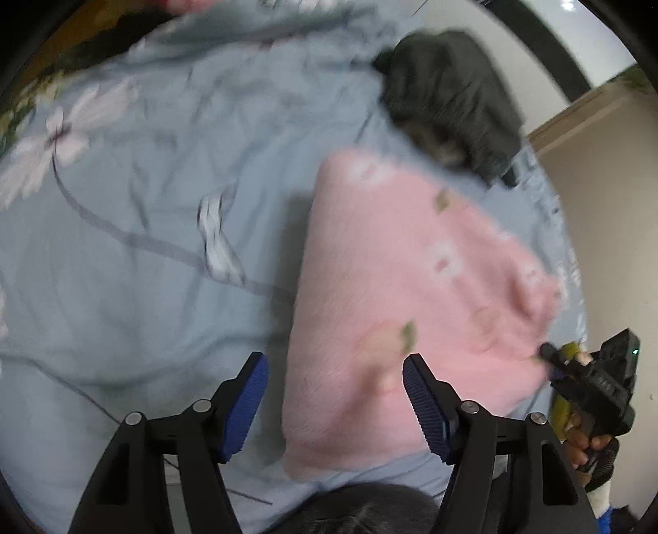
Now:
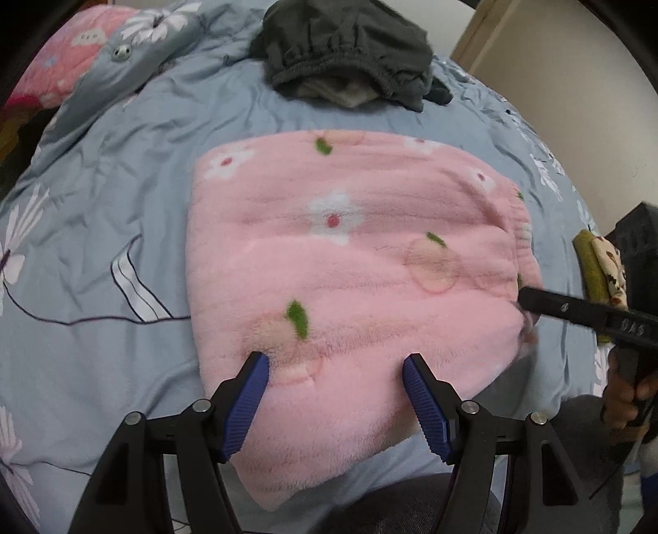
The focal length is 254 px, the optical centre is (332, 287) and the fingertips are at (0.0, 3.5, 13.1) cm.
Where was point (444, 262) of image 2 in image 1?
[491, 329]
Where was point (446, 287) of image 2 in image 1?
[486, 348]
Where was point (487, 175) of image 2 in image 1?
[537, 273]
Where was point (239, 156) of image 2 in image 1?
[378, 175]
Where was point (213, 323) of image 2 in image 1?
[330, 311]
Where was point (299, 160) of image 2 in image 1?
[423, 204]
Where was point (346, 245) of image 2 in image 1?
[440, 290]
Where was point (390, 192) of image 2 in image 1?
[474, 262]
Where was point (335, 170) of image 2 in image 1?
[446, 225]
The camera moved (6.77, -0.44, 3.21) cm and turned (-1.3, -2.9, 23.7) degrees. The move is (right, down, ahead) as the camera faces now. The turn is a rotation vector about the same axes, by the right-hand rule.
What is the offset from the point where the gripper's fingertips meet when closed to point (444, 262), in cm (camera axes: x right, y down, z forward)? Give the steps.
In image 1: (491, 329)
Lens distortion: too large to triangulate
Estimated depth ≈ 16.0 cm
Right of the camera ≈ 7.6 cm
Down from the camera ≈ -1.7 cm
From the fingertips = (right, down, depth) - fingertips = (7.6, -1.7, 16.0) - (0.0, 3.5, 13.1) = (7.6, -5.2, 2.9) cm
Between the fingers? no
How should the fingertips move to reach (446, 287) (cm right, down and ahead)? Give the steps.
In image 1: (486, 348)
Lens distortion: too large to triangulate
Estimated depth ≈ 15.7 cm
Right of the camera ≈ 7.6 cm
Down from the camera ≈ 0.0 cm
From the fingertips = (right, down, depth) - fingertips = (7.6, 0.0, 15.7) - (0.0, 3.5, 13.1) = (7.6, -3.5, 2.6) cm
Between the fingers? no
